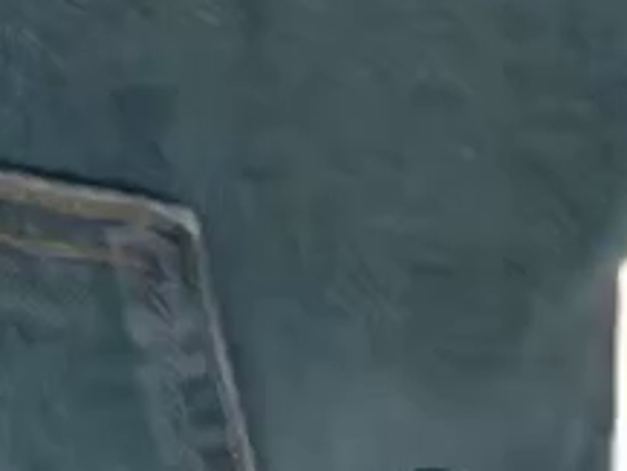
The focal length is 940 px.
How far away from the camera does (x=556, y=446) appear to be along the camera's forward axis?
0.154 meters

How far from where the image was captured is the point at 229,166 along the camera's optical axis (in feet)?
0.446

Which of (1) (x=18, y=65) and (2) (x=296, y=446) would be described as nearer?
(1) (x=18, y=65)

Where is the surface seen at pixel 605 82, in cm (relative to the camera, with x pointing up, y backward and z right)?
(1.9, -13.7, 3.7)

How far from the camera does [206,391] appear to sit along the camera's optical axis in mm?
149

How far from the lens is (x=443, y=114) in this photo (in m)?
0.137

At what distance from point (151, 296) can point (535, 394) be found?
60 millimetres

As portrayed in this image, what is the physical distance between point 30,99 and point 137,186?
1.9 centimetres

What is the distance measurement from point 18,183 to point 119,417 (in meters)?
0.042

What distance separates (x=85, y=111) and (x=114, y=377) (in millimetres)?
42

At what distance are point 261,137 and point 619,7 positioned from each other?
0.154 feet

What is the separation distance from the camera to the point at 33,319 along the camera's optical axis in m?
0.139

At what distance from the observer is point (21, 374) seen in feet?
0.464

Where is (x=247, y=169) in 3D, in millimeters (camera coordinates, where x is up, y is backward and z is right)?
(9, -137, -10)

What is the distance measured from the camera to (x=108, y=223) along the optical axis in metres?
0.136

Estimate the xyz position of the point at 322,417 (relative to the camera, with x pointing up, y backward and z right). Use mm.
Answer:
(-29, -153, 1)

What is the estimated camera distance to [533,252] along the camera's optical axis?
0.473ft

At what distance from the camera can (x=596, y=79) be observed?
5.36 inches

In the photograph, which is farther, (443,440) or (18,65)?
(443,440)

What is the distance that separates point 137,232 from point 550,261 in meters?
0.059

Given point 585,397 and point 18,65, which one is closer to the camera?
point 18,65
